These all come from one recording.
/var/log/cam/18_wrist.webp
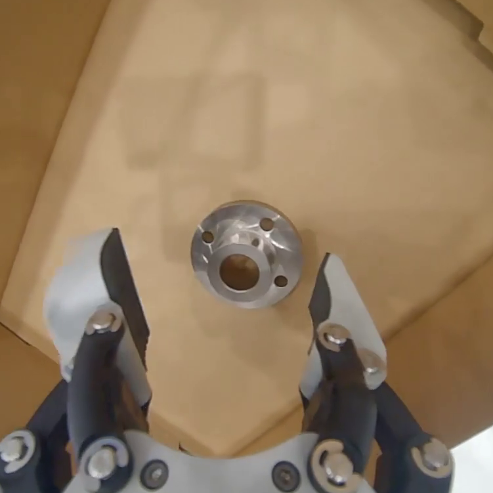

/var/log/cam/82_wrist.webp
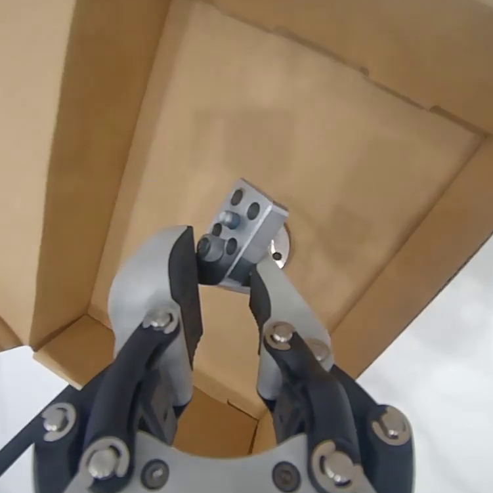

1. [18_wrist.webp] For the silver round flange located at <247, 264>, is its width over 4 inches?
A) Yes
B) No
B)
